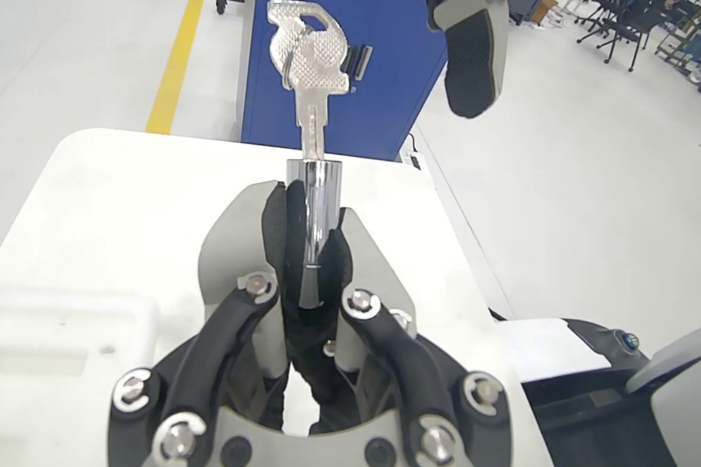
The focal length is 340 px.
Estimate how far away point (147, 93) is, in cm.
153.7
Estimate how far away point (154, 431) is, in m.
0.07
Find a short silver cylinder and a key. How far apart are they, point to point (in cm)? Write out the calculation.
Short silver cylinder: pixel (320, 175), depth: about 10.8 cm
Key: pixel (307, 56), depth: about 11.7 cm
Difference across the image: about 4.3 cm
Depth difference = 11.7 - 10.8 = 0.9 cm
Total distance = sqrt(difference across the image^2 + depth difference^2) = sqrt(4.3^2 + 0.9^2) = 4.4 cm
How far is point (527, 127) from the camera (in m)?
2.32
